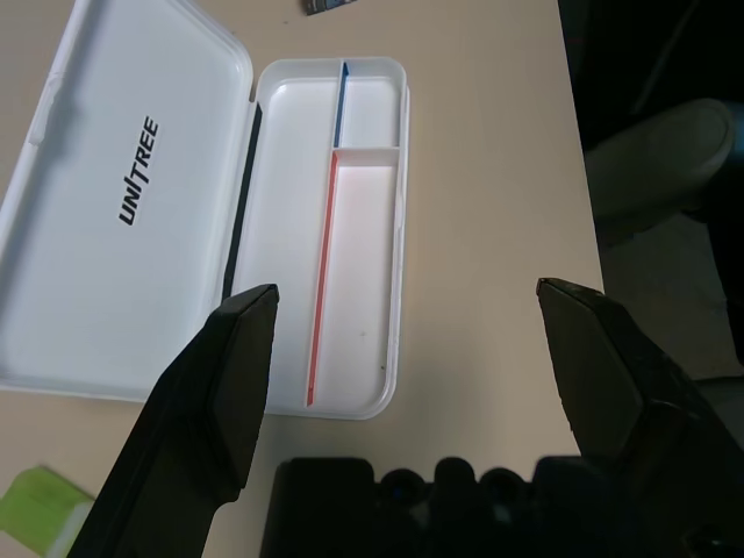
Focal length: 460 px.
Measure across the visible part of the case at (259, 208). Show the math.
True size ≈ 16.1 cm
Opposite edges: (9, 187), (403, 221)
Size in pixels = √((403 - 9)² + (221 - 187)²) = 395 px
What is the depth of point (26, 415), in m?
0.214
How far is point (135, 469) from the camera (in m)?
0.068
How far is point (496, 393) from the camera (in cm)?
20.6
